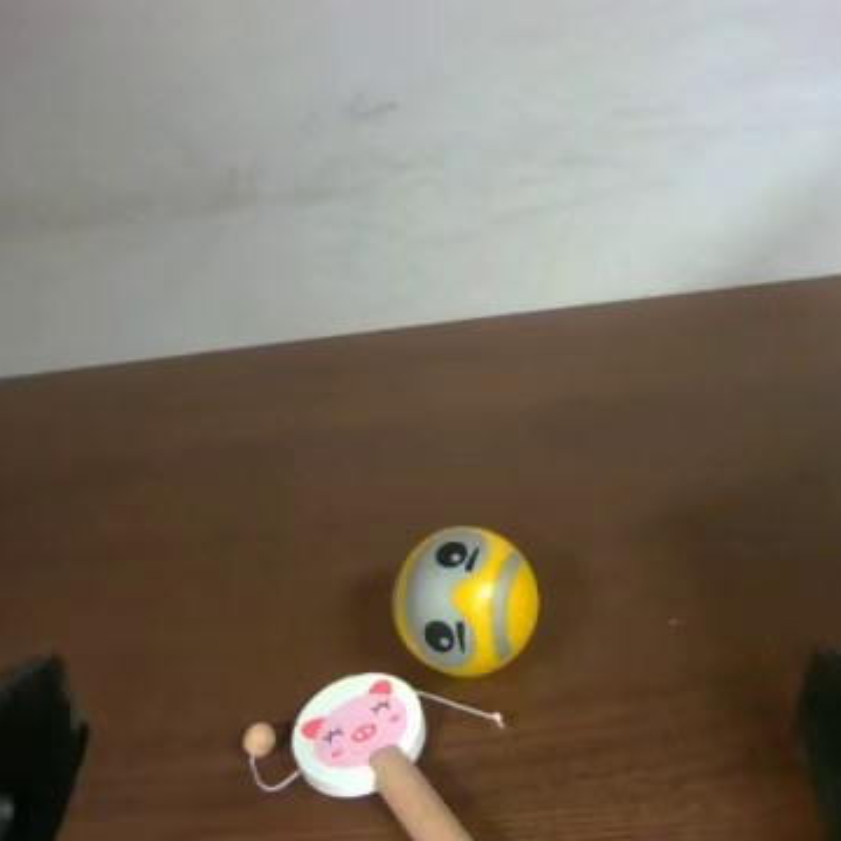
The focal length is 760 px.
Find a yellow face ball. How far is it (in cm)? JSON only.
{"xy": [468, 582], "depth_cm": 28.2}
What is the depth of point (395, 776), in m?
0.262
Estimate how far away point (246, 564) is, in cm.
39.2
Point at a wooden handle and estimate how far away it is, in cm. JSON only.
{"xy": [409, 795], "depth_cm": 25.5}
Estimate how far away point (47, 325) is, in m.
0.638
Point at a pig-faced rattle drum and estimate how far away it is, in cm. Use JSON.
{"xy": [358, 732], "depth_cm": 28.1}
